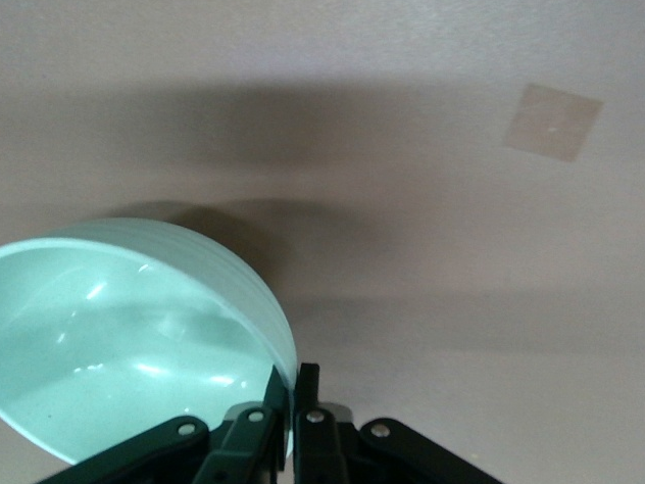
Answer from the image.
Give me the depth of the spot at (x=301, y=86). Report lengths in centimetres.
16 cm
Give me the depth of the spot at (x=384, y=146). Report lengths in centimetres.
16 cm
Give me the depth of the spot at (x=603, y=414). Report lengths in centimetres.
21 cm
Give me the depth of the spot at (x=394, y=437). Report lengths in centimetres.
11 cm
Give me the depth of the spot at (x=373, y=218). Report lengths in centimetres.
18 cm
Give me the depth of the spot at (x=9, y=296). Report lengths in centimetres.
15 cm
